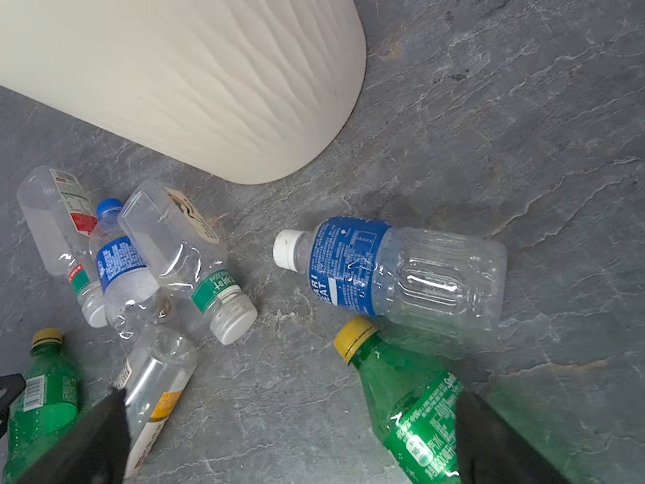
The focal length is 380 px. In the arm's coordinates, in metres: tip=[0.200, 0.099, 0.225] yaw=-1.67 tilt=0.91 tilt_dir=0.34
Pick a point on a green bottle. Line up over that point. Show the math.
Green bottle: at (410, 389)
Where the gripper would land: (416, 366)
Offset right in the picture ≈ -0.003 m
Offset up in the picture ≈ -0.011 m
Picture right, in the arm's axes = (cos(yaw), sin(yaw)) = (cos(-1.67), sin(-1.67)) = (-0.099, -0.995)
Picture up, in the arm's axes = (-sin(yaw), cos(yaw)) = (0.995, -0.099)
Move = offset right · picture right + offset up · picture up = -0.003 · (-0.099, -0.995) + (-0.011) · (0.995, -0.099) = (-0.011, 0.004) m
New position = tip + move = (0.200, 0.099) + (-0.011, 0.004) = (0.189, 0.103) m
Length of the move = √((-0.011)² + 0.004²) = 0.012 m
Lined up before the move (within 0.02 m)? 0.012 < 0.02, so yes
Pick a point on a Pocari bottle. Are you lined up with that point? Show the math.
Pocari bottle: at (428, 279)
Where the gripper would land: (416, 366)
Offset right in the picture ≈ 0.015 m
Offset up in the picture ≈ 0.048 m
Picture right, in the arm's axes = (cos(yaw), sin(yaw)) = (cos(-1.67), sin(-1.67)) = (-0.099, -0.995)
Picture up, in the arm's axes = (-sin(yaw), cos(yaw)) = (0.995, -0.099)
Move = offset right · picture right + offset up · picture up = 0.015 · (-0.099, -0.995) + 0.048 · (0.995, -0.099) = (0.046, -0.020) m
New position = tip + move = (0.200, 0.099) + (0.046, -0.020) = (0.246, 0.079) m
Length of the move = √(0.046² + (-0.020)²) = 0.050 m
Lined up (within 0.02 m)? 0.050 ≥ 0.02, so no
